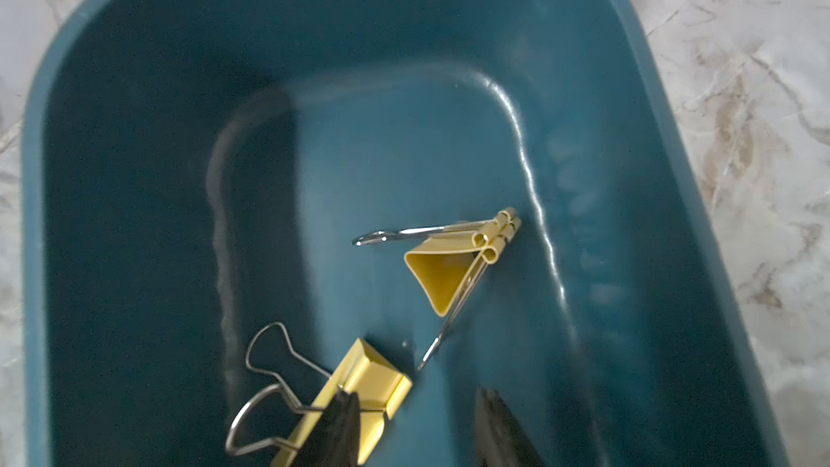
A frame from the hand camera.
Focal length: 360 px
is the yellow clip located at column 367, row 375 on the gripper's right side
No
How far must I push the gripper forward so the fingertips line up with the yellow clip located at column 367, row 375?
0.024 m
